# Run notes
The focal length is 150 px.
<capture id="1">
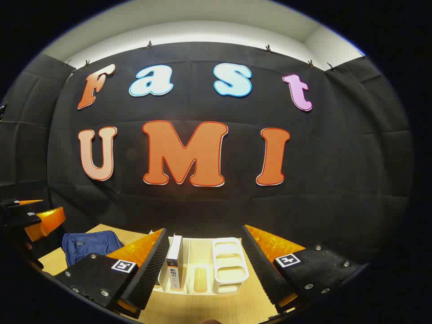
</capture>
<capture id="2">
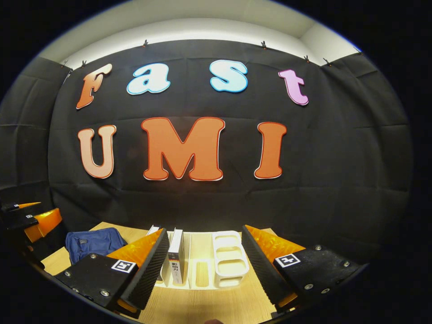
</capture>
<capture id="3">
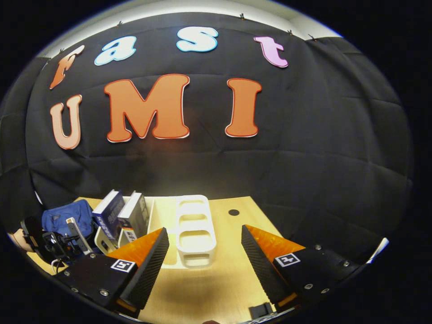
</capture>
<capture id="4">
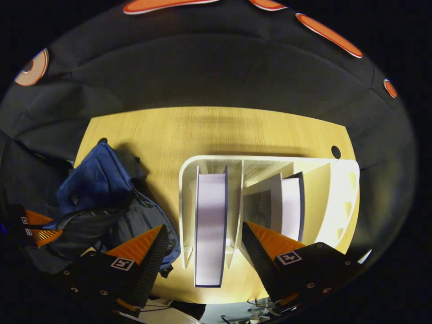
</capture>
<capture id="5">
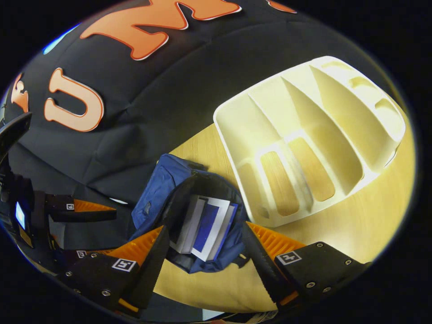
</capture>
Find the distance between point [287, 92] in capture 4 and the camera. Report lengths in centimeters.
Point [287, 92] in capture 4 sits about 30.9 cm away.
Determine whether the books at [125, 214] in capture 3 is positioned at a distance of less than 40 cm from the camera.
Yes.
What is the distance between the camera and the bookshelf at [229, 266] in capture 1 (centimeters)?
The bookshelf at [229, 266] in capture 1 sits about 36.6 cm away.
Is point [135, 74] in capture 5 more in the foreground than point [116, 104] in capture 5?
Yes.
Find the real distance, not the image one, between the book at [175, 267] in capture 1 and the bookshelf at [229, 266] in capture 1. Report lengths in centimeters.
~19.6 cm
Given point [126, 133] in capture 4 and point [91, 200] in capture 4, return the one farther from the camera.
Point [126, 133] in capture 4, by depth.
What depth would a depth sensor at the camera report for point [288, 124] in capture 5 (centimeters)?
Close to 31.6 cm.
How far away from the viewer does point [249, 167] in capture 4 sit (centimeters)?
22.4 cm, roughly.
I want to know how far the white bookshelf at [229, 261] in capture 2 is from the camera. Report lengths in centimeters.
38.9 cm, roughly.
